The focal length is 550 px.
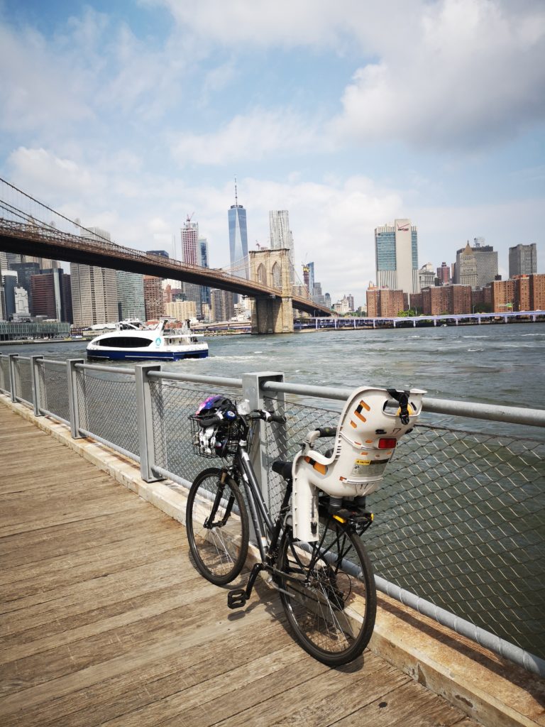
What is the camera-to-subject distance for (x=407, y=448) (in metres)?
7.56

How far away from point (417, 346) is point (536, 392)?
24807mm

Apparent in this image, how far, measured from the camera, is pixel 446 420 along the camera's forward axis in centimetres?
1081

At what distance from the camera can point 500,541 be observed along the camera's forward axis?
5.13m

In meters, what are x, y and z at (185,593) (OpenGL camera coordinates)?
(-0.38, -1.01, -2.40)

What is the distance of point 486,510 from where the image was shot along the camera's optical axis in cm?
561

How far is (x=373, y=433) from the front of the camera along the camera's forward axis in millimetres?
1580

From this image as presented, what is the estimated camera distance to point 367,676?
1.73 metres

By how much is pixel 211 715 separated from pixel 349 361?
28521 mm

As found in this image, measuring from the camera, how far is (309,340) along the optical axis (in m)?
54.7

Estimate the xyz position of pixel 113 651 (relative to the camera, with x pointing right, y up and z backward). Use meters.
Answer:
(-0.58, -1.05, -1.99)

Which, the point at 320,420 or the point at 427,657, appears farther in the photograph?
the point at 320,420

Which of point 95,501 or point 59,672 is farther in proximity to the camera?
point 95,501

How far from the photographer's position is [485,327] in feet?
257

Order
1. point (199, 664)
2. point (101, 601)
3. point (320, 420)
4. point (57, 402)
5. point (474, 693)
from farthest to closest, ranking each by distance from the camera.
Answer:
point (320, 420) → point (57, 402) → point (101, 601) → point (199, 664) → point (474, 693)

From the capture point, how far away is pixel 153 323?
187 ft

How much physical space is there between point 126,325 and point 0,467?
1632 inches

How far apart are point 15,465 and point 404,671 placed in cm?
427

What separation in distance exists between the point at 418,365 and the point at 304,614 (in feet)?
79.7

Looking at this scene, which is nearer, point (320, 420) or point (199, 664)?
point (199, 664)

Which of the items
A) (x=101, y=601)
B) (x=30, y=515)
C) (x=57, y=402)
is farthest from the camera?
(x=57, y=402)

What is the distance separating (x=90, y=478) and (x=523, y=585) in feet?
11.7

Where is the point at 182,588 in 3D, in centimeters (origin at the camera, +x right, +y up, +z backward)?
(-41, -101, -245)
